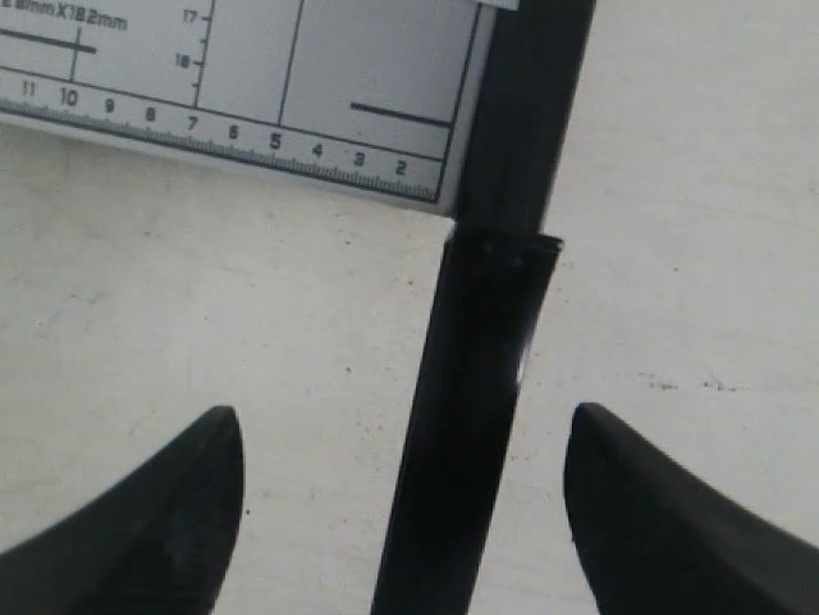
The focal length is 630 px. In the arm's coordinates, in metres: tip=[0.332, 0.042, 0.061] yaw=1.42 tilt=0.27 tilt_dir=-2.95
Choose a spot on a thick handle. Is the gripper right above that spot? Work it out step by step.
Thick handle: pixel (467, 437)
Going straight down, the gripper lands at: (404, 446)
Offset right in the image ~ 0.011 m
Offset up in the image ~ 0.005 m
Image right, in the arm's axes = (cos(yaw), sin(yaw)) = (cos(1.42), sin(1.42)) = (0.150, 0.989)
Image up, in the arm's axes = (-sin(yaw), cos(yaw)) = (-0.989, 0.150)
Move = offset right * image right + offset up * image up = 0.011 * (0.150, 0.989) + 0.005 * (-0.989, 0.150) = (-0.003, 0.012) m
New position = tip + move = (0.332, 0.042) + (-0.003, 0.012) = (0.329, 0.054) m
Distance to move = sqrt((-0.003)**2 + 0.012**2) = 0.012 m
Lined up (within 0.02 m)? 0.012 < 0.02, so yes
